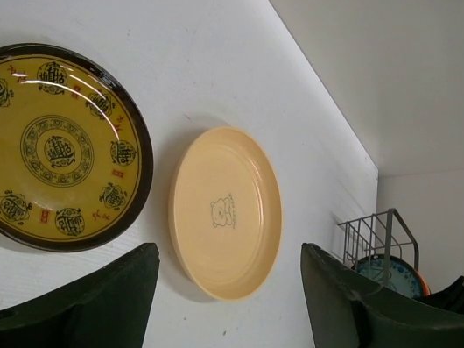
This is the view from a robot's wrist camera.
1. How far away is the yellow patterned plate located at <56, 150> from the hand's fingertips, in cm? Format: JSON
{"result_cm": 17.9}
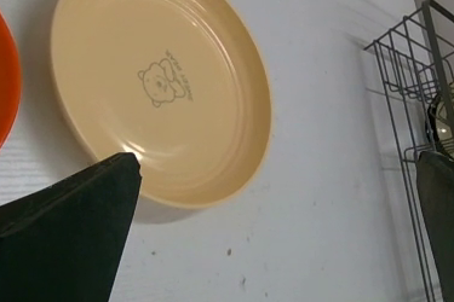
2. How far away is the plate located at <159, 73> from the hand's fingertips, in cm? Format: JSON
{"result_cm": 23.9}
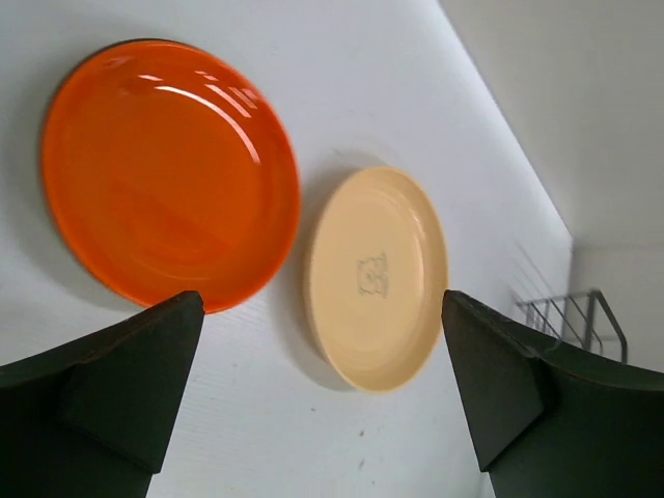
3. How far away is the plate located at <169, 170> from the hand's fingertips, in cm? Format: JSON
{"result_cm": 14.1}
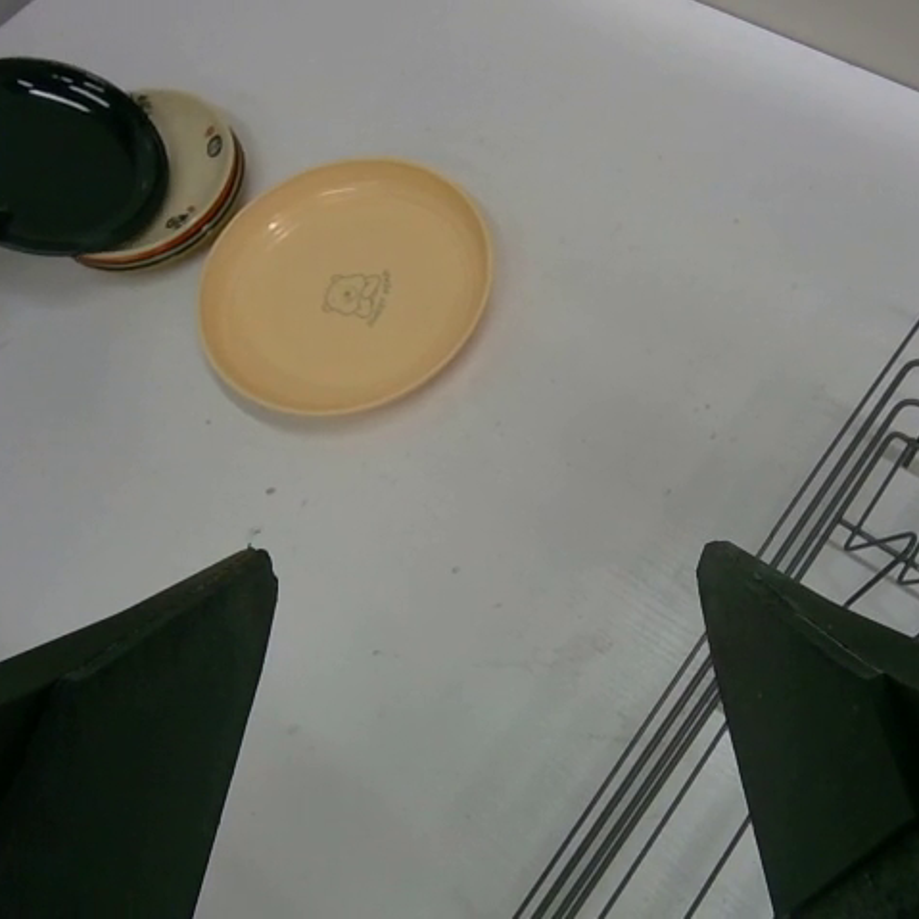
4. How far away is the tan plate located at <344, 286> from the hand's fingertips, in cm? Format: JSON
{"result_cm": 41.0}
